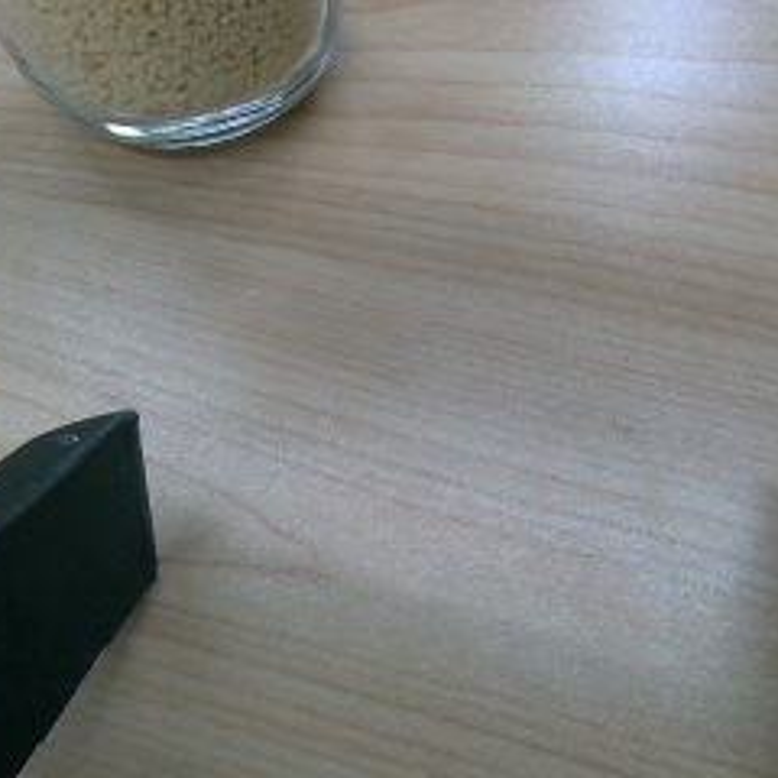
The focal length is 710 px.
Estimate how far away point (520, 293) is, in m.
0.116
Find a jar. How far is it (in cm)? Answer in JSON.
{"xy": [173, 72], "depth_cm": 10.9}
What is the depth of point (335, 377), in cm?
10.9
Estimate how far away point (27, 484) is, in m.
0.065
